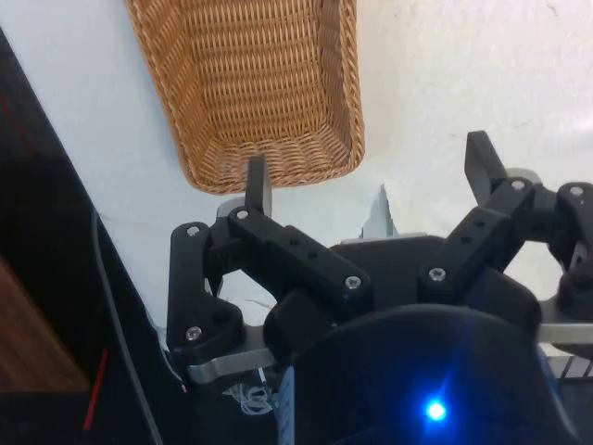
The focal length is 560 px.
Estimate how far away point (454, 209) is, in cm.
72.5
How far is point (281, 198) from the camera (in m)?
0.716
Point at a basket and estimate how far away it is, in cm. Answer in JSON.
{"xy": [256, 76], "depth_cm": 57.3}
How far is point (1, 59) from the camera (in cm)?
133.2
